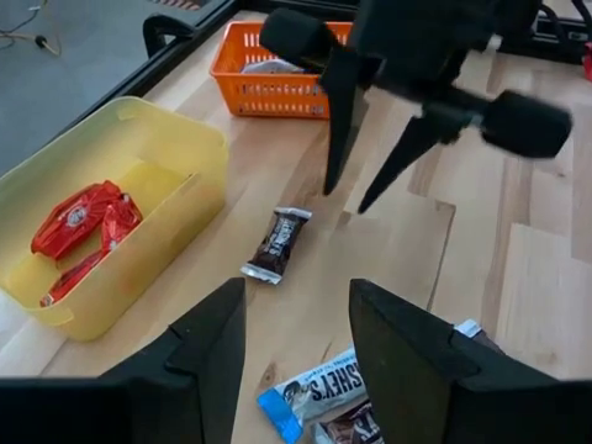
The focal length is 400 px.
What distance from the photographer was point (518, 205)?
35.4 centimetres

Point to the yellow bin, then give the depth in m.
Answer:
(3, 247), 0.294 m

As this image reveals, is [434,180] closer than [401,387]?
No

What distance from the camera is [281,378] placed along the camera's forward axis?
0.842 feet

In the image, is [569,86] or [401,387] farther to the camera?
[569,86]

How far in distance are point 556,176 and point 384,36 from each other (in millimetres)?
257

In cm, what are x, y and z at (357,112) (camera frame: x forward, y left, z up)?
(26.9, -4.0, 7.2)

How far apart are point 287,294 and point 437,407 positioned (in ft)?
0.765

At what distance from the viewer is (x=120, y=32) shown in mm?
2354

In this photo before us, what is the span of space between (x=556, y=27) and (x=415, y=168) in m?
0.289

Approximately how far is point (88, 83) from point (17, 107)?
363 mm

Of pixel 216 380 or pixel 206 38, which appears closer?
pixel 216 380

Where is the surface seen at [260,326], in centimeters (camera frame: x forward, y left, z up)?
(28.0, 2.5, -7.3)

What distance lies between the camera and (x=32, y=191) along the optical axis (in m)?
0.303

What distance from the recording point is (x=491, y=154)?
39.4 cm

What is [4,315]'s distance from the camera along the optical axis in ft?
0.917

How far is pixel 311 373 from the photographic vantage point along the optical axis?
9.62 inches

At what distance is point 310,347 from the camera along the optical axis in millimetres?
271
